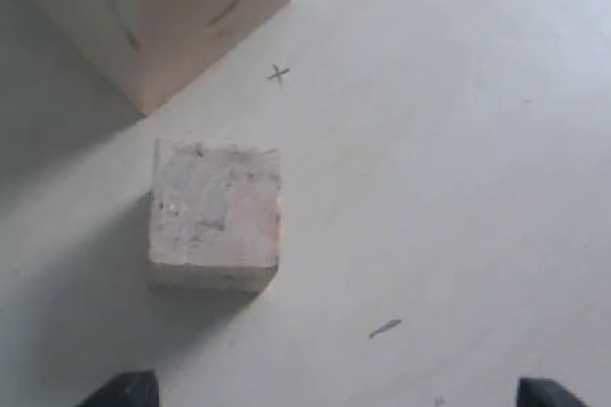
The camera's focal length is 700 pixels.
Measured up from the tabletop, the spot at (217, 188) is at 4.1 cm.
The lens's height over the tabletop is 24.4 cm.
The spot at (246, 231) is 4.1 cm above the tabletop.
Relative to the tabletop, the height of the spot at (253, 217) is 4.1 cm.
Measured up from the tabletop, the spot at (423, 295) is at 0.0 cm.
